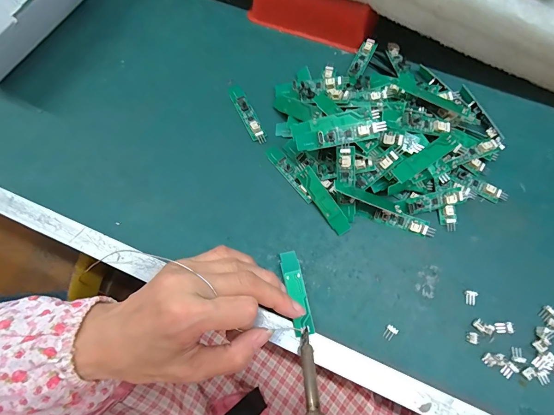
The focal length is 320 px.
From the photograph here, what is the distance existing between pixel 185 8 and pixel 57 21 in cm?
13.3

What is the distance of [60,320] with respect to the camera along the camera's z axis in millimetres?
222

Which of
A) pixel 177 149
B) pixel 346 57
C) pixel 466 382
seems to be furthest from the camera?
pixel 346 57

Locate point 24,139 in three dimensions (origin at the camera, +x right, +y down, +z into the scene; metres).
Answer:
(-0.238, -0.064, 0.302)

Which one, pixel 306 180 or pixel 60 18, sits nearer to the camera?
pixel 306 180

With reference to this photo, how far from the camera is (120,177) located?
0.290 meters

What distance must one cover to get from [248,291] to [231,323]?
2.3 centimetres

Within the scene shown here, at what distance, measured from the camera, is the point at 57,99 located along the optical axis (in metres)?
0.310

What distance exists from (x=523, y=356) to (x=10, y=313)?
371 millimetres

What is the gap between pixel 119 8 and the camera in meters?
0.350

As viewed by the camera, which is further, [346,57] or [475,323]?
[346,57]

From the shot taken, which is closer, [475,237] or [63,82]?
[475,237]

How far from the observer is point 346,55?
32.7 cm

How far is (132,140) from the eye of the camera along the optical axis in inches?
11.81

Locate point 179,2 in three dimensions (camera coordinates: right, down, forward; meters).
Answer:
(-0.106, -0.223, 0.348)

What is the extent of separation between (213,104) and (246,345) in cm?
21.6

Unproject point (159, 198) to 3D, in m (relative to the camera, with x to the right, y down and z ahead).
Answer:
(-0.104, -0.008, 0.284)

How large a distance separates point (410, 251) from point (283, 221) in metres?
0.108

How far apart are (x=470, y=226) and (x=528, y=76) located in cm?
15.5

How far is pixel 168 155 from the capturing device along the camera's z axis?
29.5 cm

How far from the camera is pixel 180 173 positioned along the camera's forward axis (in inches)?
11.46

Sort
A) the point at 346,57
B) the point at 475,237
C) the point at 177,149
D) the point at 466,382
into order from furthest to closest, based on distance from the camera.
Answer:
the point at 346,57, the point at 177,149, the point at 475,237, the point at 466,382

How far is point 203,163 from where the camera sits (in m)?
0.293
